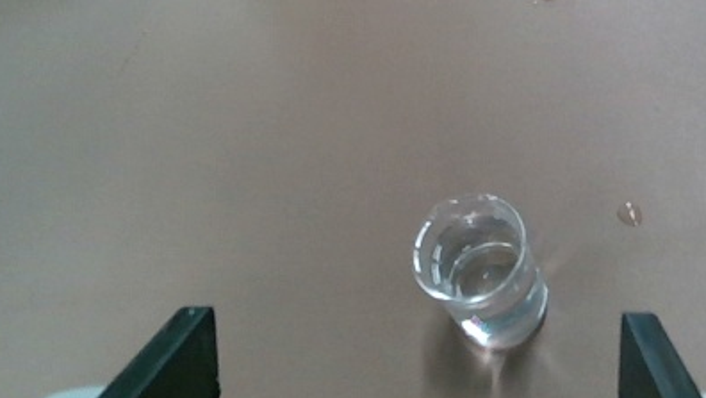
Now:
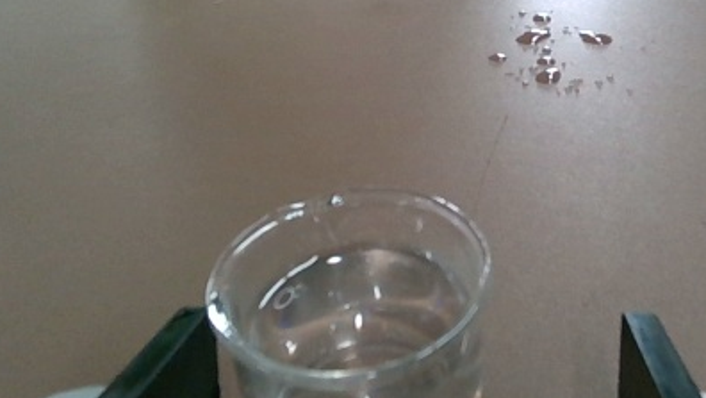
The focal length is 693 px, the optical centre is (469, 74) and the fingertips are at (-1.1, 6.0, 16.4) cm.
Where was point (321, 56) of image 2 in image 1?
[389, 9]
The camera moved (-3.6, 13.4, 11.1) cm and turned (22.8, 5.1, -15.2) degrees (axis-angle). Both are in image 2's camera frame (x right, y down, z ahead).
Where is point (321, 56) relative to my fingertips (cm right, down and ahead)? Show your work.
In image 1: (389, 9)
Lens distortion: small
Without the rotation = (389, 9) rotated by (-22.8, -5.1, 15.2) degrees = (304, 261)
Disparity in y = 261 − 56 = 205 px
Pixels from centre = 261 − 74 = 187 px
Depth = (focal length × move down − pixels from centre × move ahead) / disparity = (693 × 13.4 − 187 × 11.1) / 205 = (9286.2 − 2075.7) / 205 = 7210.5 / 205 = 35.2 cm
Right of the camera = (x − centre x) × depth / focal length = (321 − 469) × 35.2 / 693 = -7.5 cm
Down from the camera = (y − centre y) × depth / focal length = (56 − 74) × 35.2 / 693 = -0.9 cm
Offset = (right, down, depth) − fingertips = (-7.5, -0.9, 35.2) − (-1.1, 6.0, 16.4) = (-6.4, -6.9, 18.8) cm
Between the fingers? no
